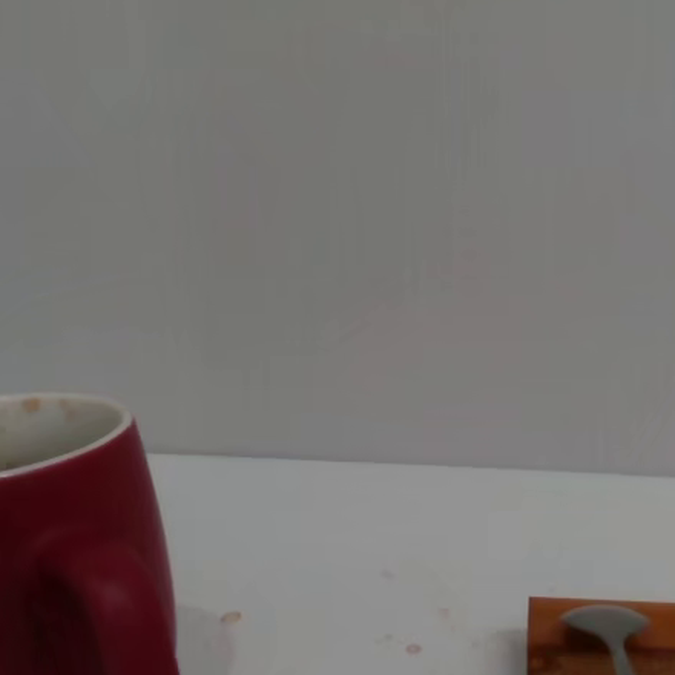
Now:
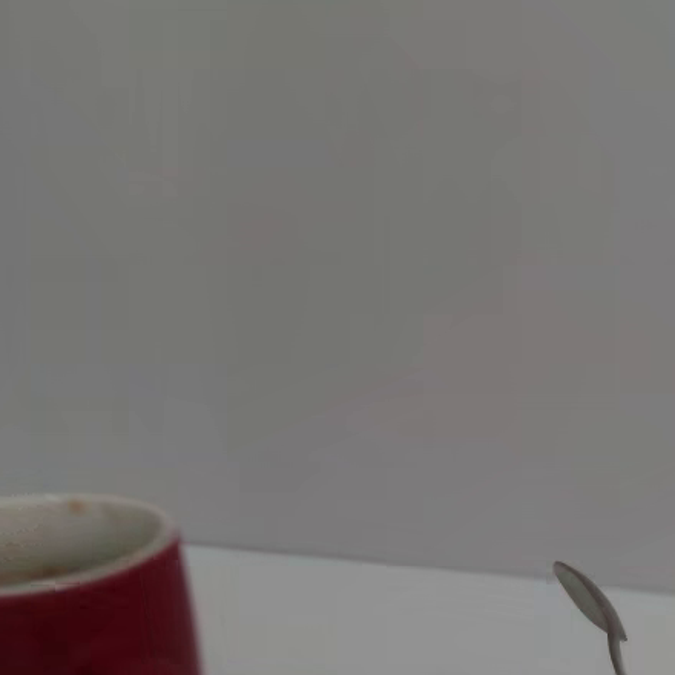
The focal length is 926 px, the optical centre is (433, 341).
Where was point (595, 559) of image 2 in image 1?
[568, 446]
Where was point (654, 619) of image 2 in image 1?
[625, 499]
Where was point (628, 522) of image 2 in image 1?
[599, 408]
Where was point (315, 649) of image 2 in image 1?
[290, 542]
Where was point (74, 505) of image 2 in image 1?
[27, 402]
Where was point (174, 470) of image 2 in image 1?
[143, 377]
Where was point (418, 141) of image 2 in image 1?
[371, 24]
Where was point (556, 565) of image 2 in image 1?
[529, 454]
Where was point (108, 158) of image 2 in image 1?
[49, 56]
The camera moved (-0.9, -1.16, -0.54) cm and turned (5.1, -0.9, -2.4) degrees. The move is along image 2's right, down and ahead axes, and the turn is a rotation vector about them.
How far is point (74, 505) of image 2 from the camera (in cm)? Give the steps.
Match in image 1: (27, 402)
Lens distortion: small
Without the rotation = (27, 402) rotated by (-5.1, 0.9, 2.4) degrees = (37, 468)
Disparity in x = 37 − 74 = -37 px
Pixels from centre = 37 − 433 = -396 px
Depth = (focal length × move right − pixels from centre × move ahead) / disparity = (926 × (-0.9) − (-396) × (-0.54)) / (-37) = (-833.4 − 213.84) / (-37) = -1047.24 / (-37) = 28.3 cm
